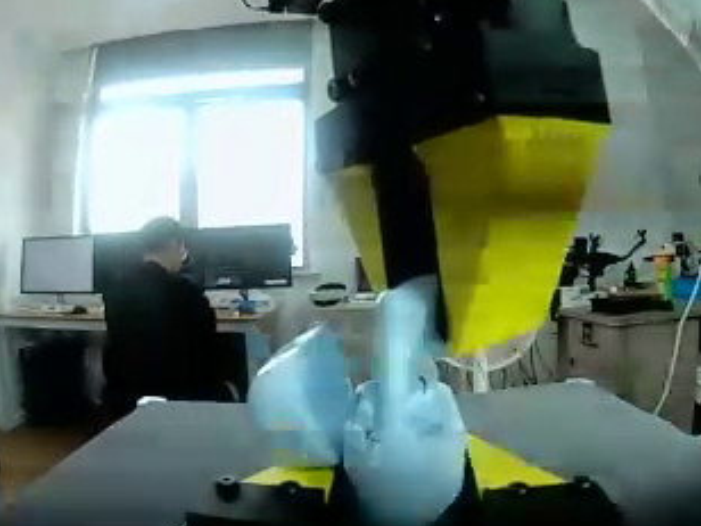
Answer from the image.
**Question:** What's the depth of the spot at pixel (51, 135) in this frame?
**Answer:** 9.2 ft

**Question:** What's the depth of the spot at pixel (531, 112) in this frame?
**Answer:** 0.2 ft

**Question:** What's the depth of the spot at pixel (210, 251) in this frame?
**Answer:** 7.7 ft

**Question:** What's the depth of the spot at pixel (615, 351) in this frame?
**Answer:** 4.3 ft

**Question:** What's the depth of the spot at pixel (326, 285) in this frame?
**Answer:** 7.4 ft

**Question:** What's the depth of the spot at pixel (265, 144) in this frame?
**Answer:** 9.5 ft

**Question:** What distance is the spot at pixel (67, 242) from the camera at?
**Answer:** 8.1 ft

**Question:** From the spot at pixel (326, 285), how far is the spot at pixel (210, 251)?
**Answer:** 2.1 ft

